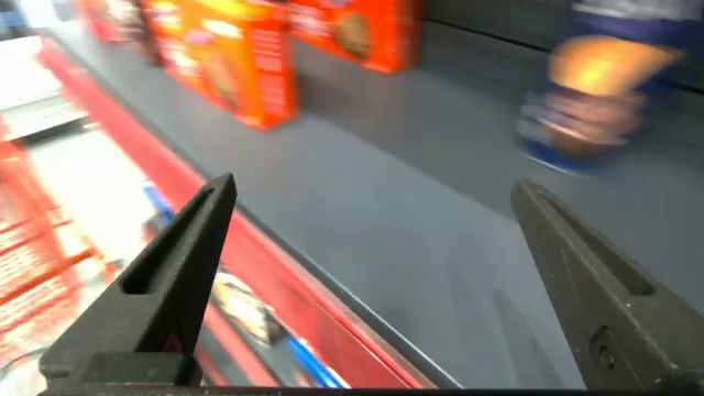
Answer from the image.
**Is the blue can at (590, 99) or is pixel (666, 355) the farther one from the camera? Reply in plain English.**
the blue can at (590, 99)

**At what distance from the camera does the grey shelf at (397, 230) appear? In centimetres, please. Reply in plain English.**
Close to 27.0 cm.

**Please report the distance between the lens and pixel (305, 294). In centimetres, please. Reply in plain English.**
24.8 cm, roughly.

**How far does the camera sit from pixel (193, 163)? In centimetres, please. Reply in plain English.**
32.7 cm from the camera.

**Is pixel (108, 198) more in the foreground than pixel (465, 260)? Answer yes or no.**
No.

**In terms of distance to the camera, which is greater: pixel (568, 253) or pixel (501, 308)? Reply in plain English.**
Pixel (501, 308) is farther.

